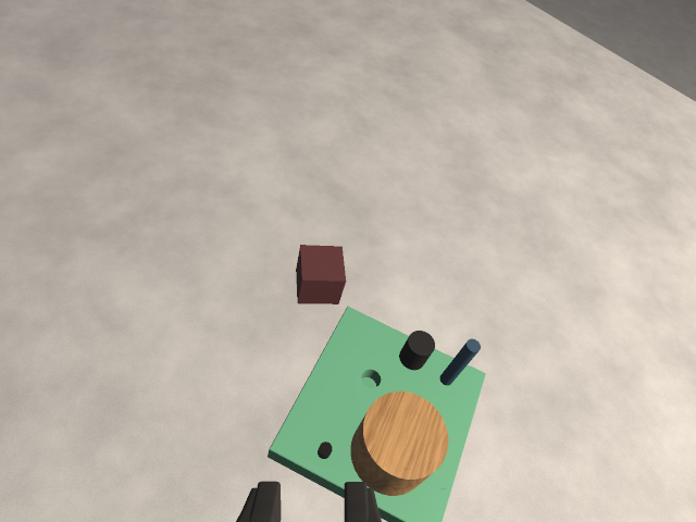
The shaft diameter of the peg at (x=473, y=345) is 0.9 cm.
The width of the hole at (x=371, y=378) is 1.3 cm.
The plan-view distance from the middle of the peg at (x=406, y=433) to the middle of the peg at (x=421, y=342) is 6.9 cm.
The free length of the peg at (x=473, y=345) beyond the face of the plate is 5.1 cm.
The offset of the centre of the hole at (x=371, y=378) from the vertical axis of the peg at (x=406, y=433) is 4.9 cm.
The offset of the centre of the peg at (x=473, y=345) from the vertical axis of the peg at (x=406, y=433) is 6.7 cm.
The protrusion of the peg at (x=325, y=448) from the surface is 0.8 cm.
